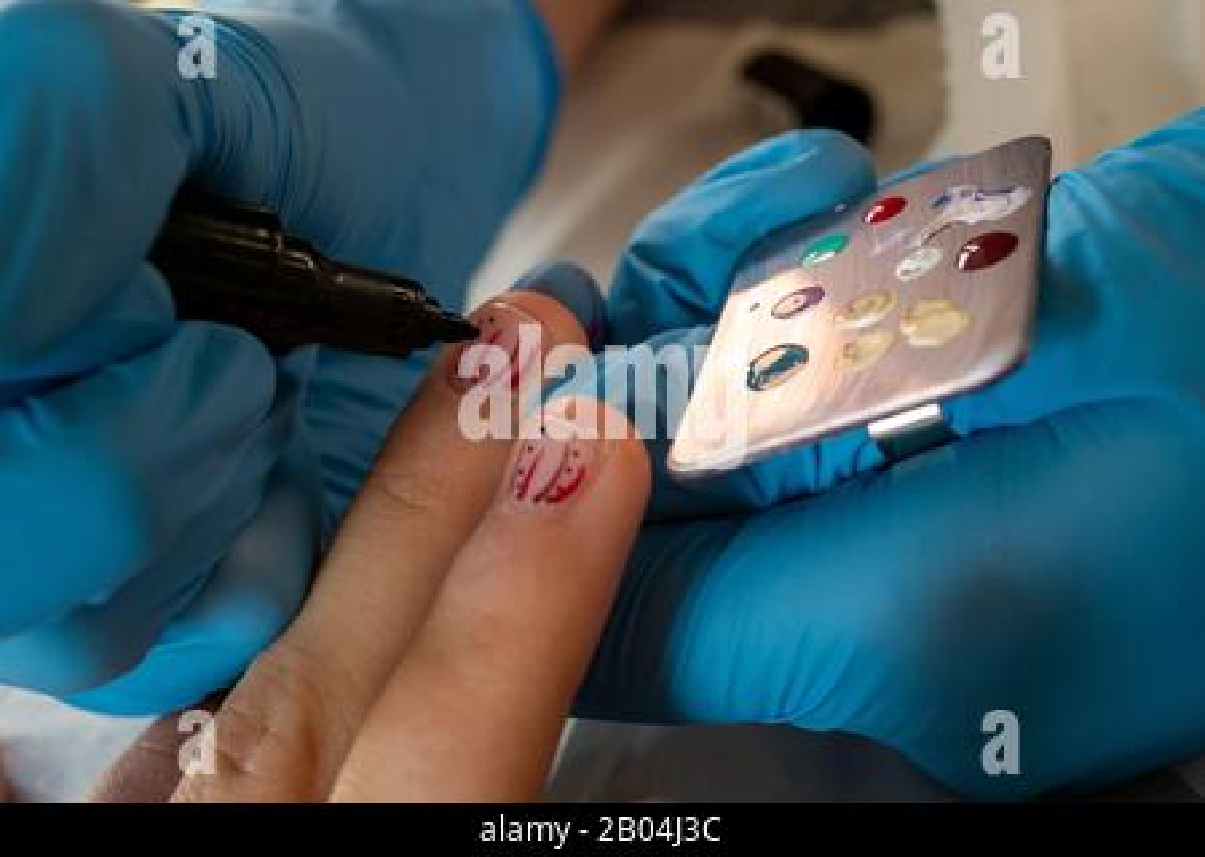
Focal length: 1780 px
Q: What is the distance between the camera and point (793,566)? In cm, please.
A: It's about 21.3cm away.
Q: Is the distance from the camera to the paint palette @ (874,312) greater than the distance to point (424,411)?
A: No
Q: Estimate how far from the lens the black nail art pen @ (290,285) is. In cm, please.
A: Looks like 21.6cm.
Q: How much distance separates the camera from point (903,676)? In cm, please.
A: 20.7cm.
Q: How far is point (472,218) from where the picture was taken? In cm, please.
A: Estimated at 31.4cm.
